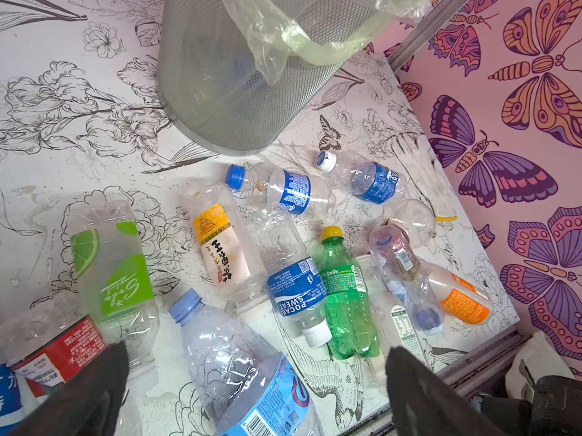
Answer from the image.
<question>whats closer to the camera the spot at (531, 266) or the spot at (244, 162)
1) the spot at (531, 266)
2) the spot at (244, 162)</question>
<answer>2</answer>
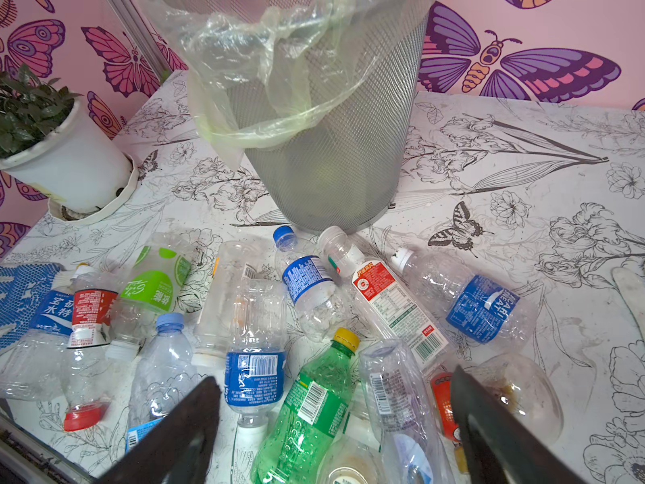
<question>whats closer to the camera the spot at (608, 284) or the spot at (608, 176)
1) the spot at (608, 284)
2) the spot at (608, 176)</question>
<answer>1</answer>
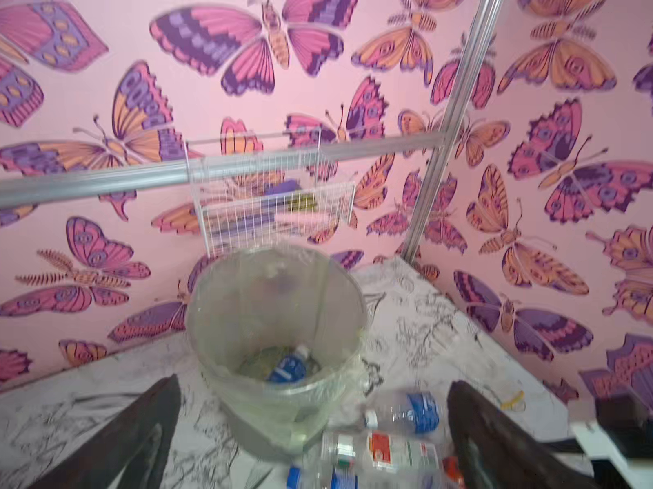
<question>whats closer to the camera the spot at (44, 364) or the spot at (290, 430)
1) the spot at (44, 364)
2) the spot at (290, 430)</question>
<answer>2</answer>
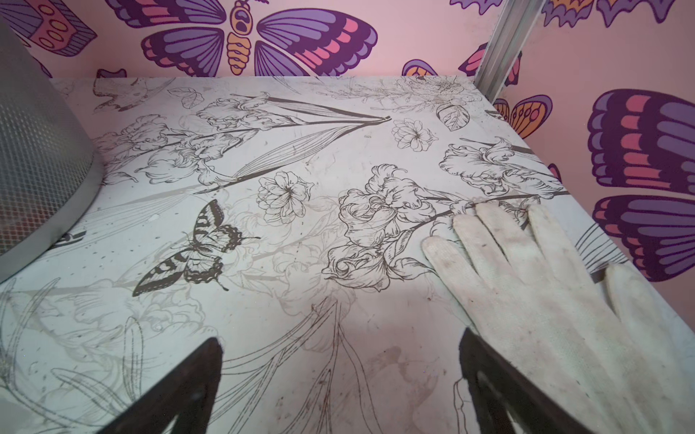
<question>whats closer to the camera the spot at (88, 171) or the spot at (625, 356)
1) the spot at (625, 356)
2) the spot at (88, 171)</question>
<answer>1</answer>
